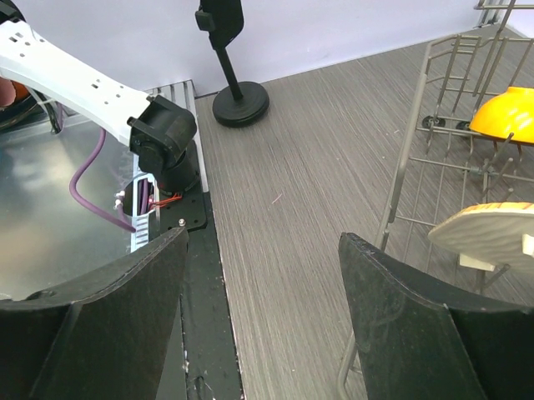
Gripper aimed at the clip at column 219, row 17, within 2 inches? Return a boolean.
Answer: False
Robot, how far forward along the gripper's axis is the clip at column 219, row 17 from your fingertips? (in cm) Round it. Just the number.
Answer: 40
